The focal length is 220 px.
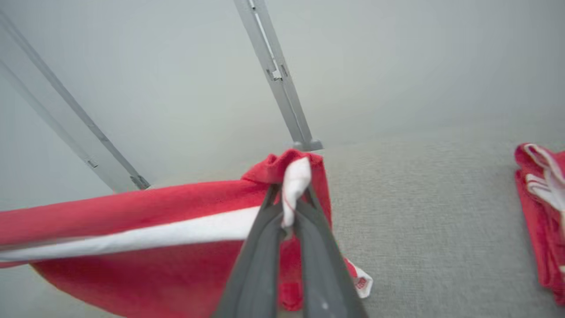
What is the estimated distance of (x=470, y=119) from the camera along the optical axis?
1.855 ft

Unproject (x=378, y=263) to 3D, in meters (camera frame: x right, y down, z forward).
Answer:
(0.093, 0.102, 0.211)

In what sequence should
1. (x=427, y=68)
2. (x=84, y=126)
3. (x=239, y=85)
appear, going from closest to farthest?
(x=427, y=68) → (x=239, y=85) → (x=84, y=126)

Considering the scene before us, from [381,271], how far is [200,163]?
0.962m

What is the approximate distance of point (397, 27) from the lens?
509mm

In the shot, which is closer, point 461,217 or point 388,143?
point 461,217

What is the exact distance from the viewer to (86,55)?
845 mm

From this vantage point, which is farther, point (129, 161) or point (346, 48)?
point (129, 161)

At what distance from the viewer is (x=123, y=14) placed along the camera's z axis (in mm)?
690

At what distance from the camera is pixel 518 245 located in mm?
178

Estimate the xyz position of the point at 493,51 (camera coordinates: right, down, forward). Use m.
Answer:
(0.479, -0.244, 0.474)

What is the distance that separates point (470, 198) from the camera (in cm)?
23.0

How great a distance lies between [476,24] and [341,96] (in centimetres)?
33.2

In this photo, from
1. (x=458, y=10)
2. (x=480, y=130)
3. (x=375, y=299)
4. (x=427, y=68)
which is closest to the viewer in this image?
(x=375, y=299)

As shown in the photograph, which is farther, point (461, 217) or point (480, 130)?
point (480, 130)

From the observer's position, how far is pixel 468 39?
47.8cm

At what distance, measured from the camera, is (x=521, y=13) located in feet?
1.381

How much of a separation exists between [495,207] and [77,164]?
1.262 meters

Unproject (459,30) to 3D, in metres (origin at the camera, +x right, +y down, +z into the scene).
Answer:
(0.396, -0.290, 0.474)

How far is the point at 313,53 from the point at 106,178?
1.102 meters

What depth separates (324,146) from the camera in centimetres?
76.6

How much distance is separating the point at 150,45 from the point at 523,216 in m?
0.971

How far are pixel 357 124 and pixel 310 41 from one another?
10.92 inches
